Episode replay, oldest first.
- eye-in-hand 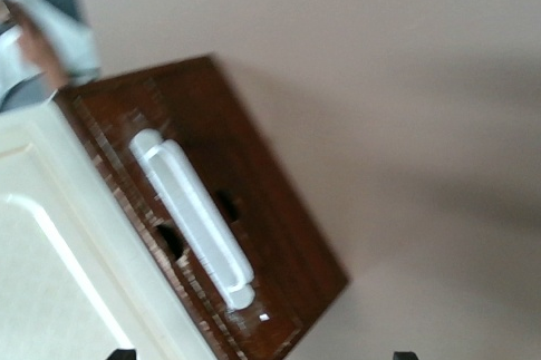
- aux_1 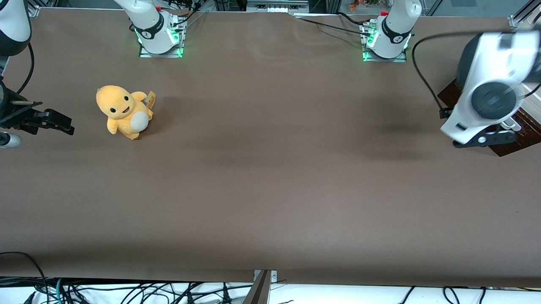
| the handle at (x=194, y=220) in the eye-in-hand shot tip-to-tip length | 0.212 metres. |
